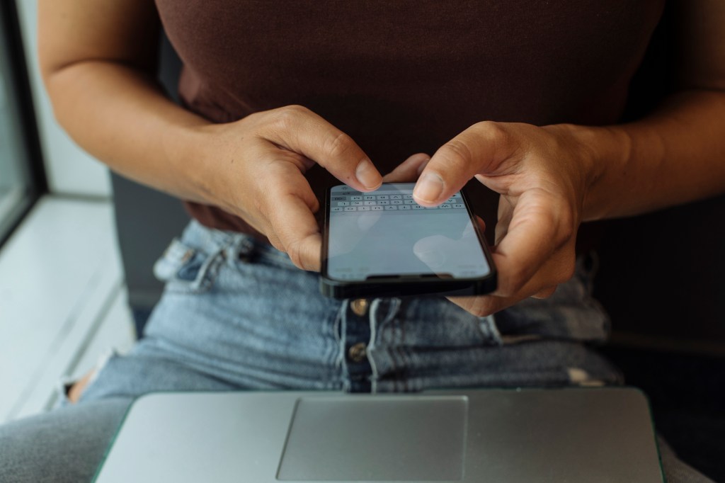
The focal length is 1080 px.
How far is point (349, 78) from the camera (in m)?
0.557
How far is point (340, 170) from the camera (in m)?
0.511
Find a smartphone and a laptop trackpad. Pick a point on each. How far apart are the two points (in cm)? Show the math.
Smartphone: at (401, 245), depth ≈ 48.4 cm
Laptop trackpad: at (375, 439), depth ≈ 56.6 cm
Offset across the image ≈ 10.2 cm
Depth offset = 56.6 - 48.4 = 8.2 cm
Straight-line distance = √(offset across the image² + depth offset²) = √(10.2² + 8.2²) = 13.1 cm
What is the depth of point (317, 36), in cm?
55.2
